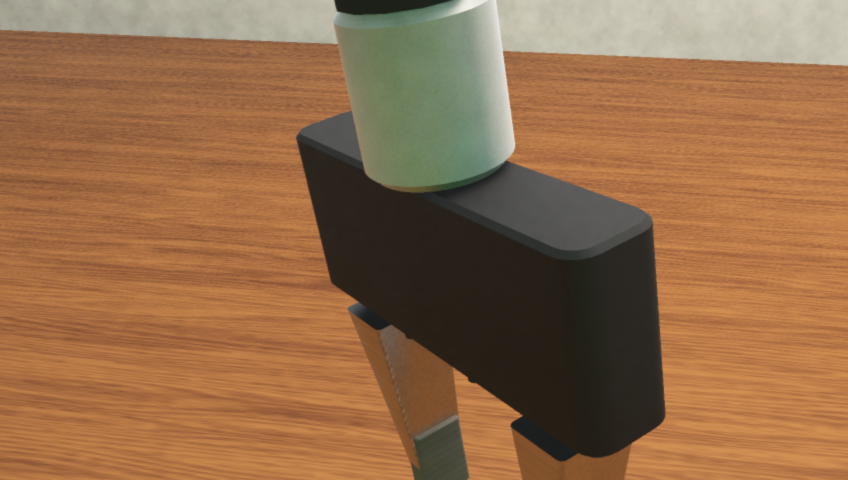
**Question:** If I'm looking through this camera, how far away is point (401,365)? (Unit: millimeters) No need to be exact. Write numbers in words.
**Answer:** three hundred twenty millimetres

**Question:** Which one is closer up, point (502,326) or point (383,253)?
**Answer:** point (502,326)

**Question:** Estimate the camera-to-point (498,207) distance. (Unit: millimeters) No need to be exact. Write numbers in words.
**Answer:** two hundred twenty-nine millimetres

